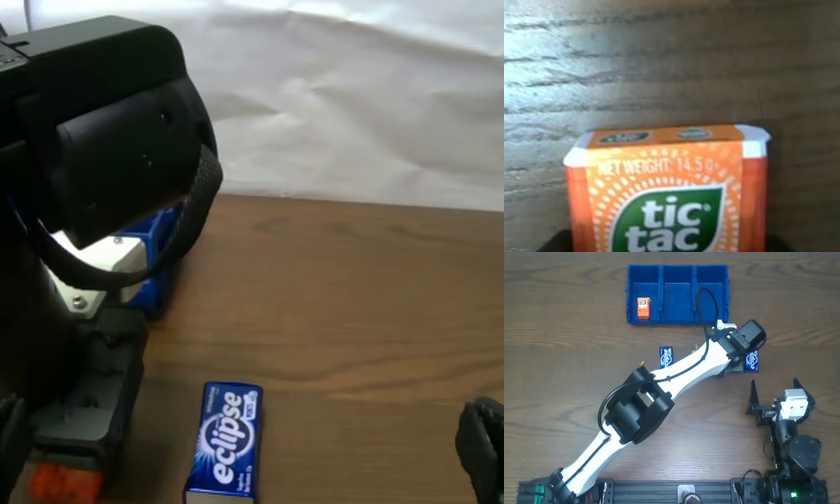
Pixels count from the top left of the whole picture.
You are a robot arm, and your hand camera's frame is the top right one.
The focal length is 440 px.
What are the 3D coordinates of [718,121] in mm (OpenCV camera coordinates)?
(10, -1, 97)

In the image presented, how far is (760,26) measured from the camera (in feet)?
0.308

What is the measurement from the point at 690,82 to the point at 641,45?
0.014m

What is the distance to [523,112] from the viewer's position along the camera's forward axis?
0.093m

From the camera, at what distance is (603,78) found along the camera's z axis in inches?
3.68

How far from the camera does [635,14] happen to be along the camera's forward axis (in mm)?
91

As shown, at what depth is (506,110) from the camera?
3.66 inches

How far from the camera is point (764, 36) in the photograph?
95mm

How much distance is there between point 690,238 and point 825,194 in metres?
0.038

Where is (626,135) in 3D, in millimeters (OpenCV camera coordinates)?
(-9, 2, 89)

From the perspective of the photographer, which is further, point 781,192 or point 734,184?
point 781,192

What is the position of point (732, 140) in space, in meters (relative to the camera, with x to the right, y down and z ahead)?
(0.011, 0.003, 0.080)

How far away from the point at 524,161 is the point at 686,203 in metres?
0.039

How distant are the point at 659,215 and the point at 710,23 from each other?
0.137ft

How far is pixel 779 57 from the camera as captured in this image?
3.77 inches

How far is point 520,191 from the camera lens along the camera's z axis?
3.81 inches

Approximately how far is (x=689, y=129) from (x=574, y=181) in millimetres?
26

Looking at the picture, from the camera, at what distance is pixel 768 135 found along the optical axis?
9.0 cm
